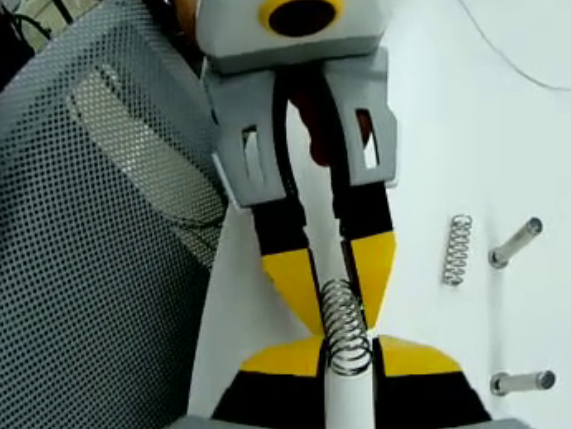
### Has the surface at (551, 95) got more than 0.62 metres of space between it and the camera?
No.

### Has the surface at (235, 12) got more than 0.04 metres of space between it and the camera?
Yes.

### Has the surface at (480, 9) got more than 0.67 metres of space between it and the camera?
No.

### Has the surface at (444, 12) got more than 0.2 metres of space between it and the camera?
Yes.

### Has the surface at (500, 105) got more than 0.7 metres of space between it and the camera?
No.

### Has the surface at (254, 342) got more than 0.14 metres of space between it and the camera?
Yes.

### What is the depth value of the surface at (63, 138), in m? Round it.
0.18 metres.

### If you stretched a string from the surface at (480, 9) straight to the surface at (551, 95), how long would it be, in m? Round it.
0.19 metres.

